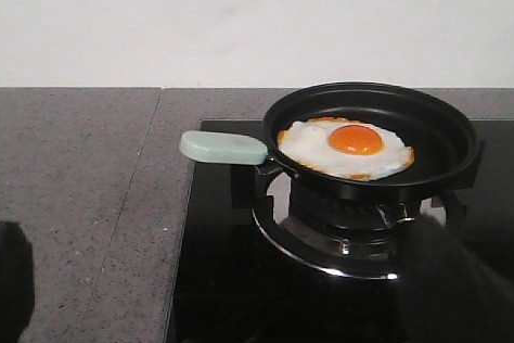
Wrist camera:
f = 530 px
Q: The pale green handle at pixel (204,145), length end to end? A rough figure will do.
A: 0.06m
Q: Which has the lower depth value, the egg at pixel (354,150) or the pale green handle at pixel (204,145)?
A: The pale green handle
